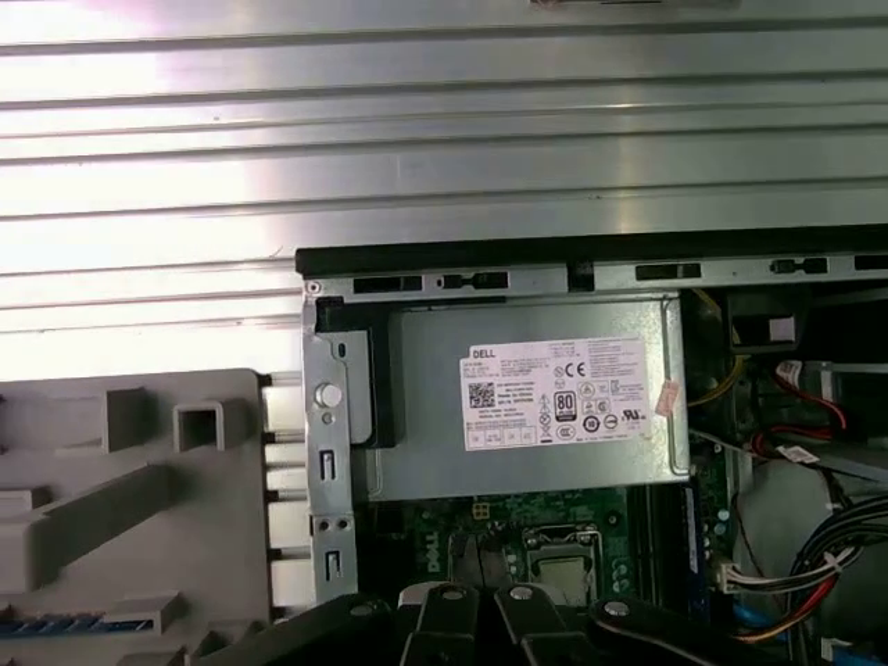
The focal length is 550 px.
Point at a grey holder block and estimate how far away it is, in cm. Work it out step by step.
Position in the image: (217, 423)
Endpoints: (174, 426), (249, 424)
Apparent span = √((249 - 174)² + (426 - 424)²) = 75 px
Actual span ≈ 4.7 cm
Depth = focal length × actual span / apparent span = 550 × 4.7 / 75 = 34.5 cm
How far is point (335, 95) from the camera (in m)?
0.385
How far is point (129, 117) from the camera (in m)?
0.380
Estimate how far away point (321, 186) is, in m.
0.382
